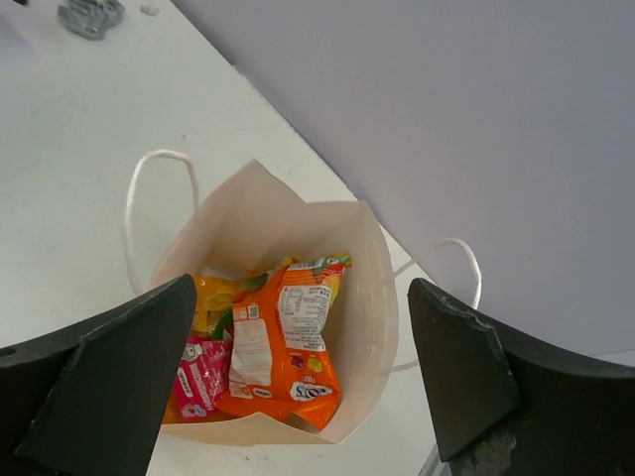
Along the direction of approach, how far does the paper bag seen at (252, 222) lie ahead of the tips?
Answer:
17.2 cm
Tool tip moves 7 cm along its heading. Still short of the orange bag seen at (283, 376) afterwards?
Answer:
no
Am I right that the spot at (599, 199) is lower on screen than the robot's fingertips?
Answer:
no
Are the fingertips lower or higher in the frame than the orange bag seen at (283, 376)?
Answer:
higher
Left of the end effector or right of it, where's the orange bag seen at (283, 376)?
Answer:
left
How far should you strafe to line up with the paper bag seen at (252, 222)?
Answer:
left: 5.8 cm
